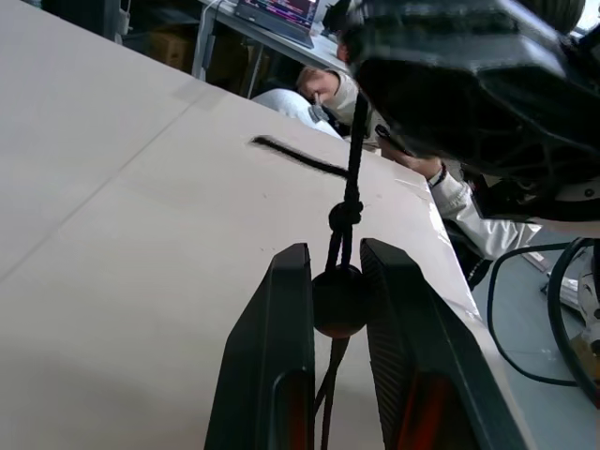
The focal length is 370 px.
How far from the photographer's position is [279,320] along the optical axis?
65 millimetres

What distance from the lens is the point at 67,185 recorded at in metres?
0.288

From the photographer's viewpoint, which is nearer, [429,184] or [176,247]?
[176,247]

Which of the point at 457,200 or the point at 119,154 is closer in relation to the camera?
the point at 119,154

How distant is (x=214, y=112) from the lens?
1.612 feet

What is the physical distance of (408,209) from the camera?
19.70 inches

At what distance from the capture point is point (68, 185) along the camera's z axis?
0.947 feet

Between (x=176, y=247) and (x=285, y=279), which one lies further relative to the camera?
(x=176, y=247)

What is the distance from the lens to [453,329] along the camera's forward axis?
0.220 ft

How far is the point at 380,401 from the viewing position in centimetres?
7.5

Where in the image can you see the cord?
(353, 156)

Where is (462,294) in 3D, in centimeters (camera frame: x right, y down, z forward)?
(17.6, 7.4, 39.9)

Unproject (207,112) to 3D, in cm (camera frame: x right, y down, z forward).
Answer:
(-12.1, -14.9, 48.4)

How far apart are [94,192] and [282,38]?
0.944 metres

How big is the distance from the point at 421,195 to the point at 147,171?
1.296ft

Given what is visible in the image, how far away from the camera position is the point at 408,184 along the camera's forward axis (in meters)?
0.584

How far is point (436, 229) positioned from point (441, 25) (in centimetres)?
45.8

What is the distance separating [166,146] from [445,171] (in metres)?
0.590
